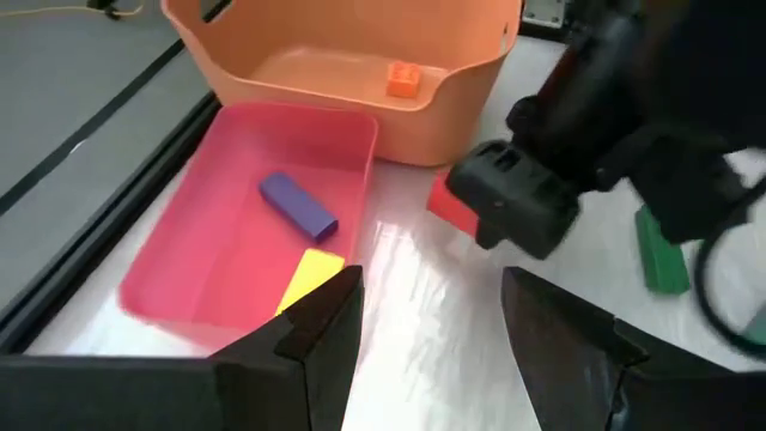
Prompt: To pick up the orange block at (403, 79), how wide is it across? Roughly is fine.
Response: 3 cm.

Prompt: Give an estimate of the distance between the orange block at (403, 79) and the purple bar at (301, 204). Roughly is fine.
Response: 19 cm.

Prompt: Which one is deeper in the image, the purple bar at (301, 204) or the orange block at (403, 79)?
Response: The orange block.

